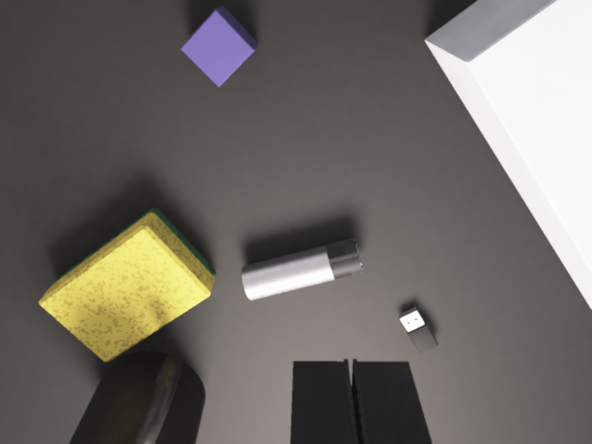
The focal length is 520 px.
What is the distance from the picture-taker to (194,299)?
0.30m

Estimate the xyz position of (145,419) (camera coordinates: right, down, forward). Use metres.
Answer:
(-0.079, 0.103, 0.273)

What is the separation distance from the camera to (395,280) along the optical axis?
32.8 cm

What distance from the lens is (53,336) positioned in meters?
0.35

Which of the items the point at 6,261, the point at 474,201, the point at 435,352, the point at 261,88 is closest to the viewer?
the point at 261,88

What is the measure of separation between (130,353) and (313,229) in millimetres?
155

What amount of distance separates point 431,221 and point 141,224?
0.17 metres

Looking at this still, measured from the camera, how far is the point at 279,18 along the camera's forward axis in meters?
0.26

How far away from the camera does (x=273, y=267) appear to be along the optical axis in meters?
0.31

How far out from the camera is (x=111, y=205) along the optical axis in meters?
0.31

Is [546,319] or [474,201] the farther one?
[546,319]

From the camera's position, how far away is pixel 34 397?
37.3cm

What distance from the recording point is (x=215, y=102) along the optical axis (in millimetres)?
282

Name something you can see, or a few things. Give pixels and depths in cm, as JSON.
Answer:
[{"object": "plug", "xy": [418, 330], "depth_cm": 33.4}, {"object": "sponge", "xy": [130, 286], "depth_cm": 30.1}, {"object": "block", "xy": [219, 45], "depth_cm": 24.5}, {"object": "mug", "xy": [133, 398], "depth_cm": 31.5}, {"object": "battery", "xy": [302, 269], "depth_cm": 30.3}]

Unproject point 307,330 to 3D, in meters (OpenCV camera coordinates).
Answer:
(0.008, 0.071, 0.345)

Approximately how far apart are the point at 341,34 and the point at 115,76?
120mm

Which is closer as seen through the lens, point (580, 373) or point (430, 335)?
point (430, 335)

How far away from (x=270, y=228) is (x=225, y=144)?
0.187 ft
